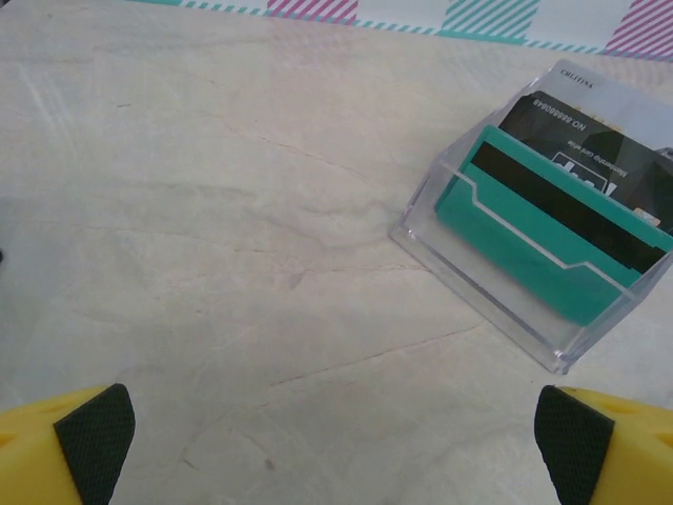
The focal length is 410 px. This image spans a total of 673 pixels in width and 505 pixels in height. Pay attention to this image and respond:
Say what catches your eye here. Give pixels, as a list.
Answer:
- clear plastic box (547, 248)

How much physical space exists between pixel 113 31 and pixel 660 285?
1.378 ft

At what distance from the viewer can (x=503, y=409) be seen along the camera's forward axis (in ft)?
0.562

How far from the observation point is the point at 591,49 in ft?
1.382

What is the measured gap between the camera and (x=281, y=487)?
0.146m

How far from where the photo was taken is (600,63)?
0.381 meters

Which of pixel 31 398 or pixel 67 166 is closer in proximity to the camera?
pixel 31 398

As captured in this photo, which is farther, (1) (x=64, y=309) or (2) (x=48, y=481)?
(1) (x=64, y=309)

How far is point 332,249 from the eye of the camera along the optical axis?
0.215 meters

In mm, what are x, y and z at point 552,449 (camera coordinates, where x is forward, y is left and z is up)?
(87, -47, -42)

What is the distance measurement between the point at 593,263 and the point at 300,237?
0.139m

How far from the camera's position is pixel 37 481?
2.54 inches

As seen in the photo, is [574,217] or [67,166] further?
[67,166]

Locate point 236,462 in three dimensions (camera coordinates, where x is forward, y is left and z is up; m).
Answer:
(0.150, 0.034, -0.076)

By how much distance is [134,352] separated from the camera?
0.560 feet

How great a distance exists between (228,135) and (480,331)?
18.9cm

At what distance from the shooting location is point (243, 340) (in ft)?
0.588

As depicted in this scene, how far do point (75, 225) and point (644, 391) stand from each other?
0.924 feet
